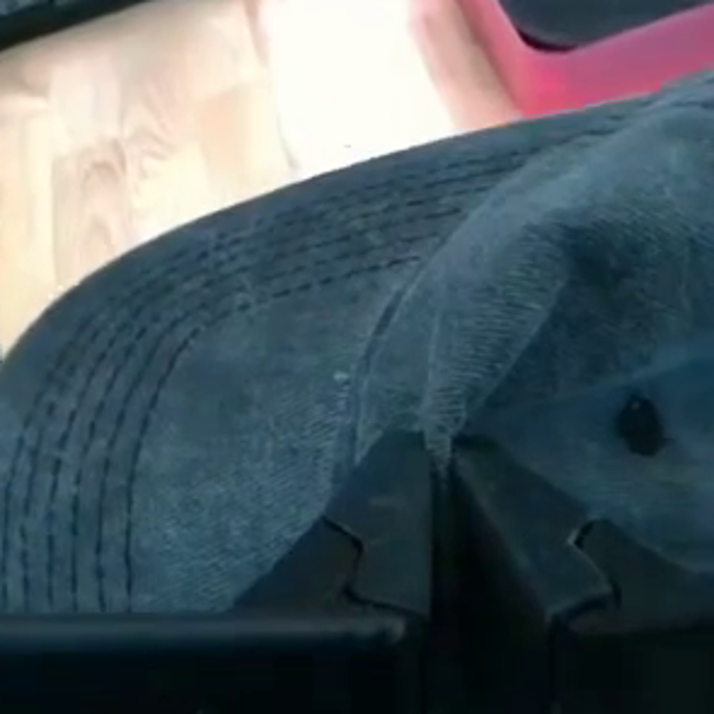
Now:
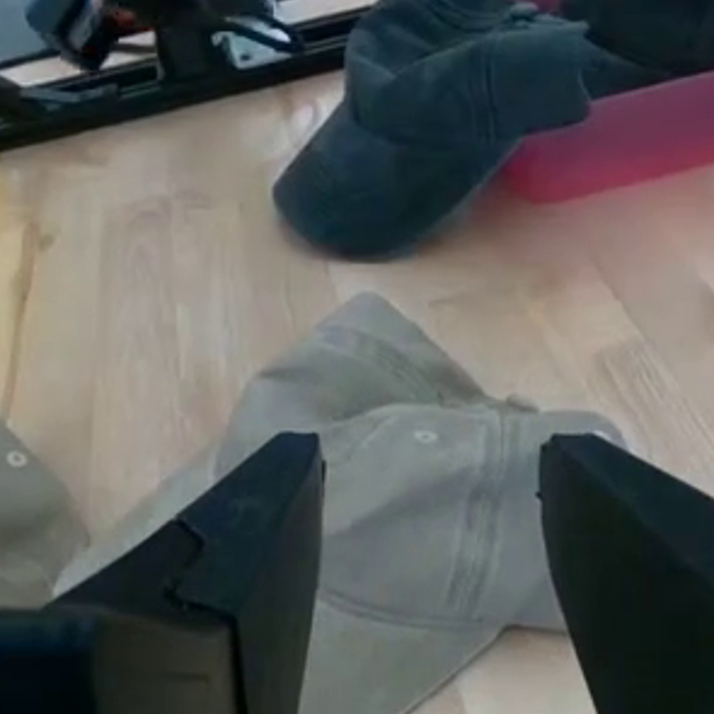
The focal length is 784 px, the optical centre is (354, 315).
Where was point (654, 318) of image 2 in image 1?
hidden
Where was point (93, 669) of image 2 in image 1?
on the gripper
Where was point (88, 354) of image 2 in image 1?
hidden
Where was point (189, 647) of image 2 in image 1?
on the gripper
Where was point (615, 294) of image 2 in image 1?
hidden
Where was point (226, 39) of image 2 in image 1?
out of view
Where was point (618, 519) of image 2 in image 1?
on the gripper
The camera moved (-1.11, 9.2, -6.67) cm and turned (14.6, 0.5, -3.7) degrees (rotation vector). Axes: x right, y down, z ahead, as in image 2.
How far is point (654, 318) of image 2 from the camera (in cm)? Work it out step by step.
Match in image 1: hidden, so can't triangulate
Depth: about 40.0 cm
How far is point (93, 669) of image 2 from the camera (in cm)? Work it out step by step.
Match in image 1: it moves with the camera, so can't triangulate
Depth: about 3.5 cm
